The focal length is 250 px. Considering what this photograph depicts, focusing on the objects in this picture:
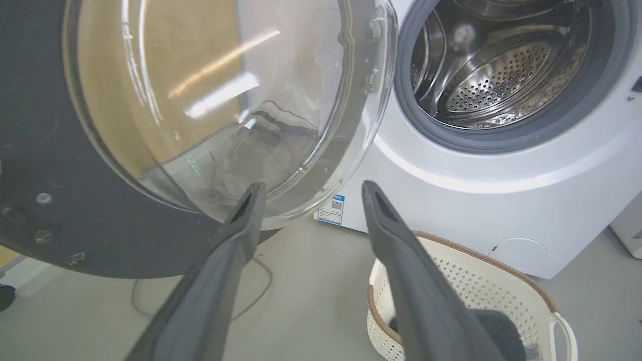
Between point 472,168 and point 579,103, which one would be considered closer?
point 579,103

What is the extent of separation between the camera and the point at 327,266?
621 mm

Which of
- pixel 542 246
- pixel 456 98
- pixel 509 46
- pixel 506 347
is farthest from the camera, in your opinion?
pixel 456 98

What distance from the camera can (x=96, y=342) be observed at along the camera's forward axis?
45.7 centimetres

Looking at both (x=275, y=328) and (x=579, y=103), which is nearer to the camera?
(x=579, y=103)

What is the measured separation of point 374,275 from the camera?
1.401ft

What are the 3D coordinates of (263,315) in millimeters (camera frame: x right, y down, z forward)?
(-118, 307, 522)

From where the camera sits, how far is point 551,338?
1.157 feet

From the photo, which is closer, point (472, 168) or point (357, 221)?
point (472, 168)

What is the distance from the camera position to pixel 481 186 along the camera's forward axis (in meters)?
0.498

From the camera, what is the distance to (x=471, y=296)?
509mm

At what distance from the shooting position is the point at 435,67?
0.731 meters

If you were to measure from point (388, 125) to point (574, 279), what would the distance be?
0.653 m

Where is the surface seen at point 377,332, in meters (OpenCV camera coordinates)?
(0.096, 0.257, 0.388)

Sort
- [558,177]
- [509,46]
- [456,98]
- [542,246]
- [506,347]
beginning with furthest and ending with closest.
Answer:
[456,98] > [509,46] > [542,246] > [558,177] > [506,347]

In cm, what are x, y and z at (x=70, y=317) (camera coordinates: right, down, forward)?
(-54.4, 31.5, 49.8)

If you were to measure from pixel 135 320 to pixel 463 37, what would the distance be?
1.073m

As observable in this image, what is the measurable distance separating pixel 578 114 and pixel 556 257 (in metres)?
0.342

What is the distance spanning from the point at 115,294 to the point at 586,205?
101.6 cm

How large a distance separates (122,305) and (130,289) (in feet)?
0.134

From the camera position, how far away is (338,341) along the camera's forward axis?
48.1 centimetres

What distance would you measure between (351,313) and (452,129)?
0.439 m

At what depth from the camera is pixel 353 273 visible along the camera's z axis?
60.6 cm
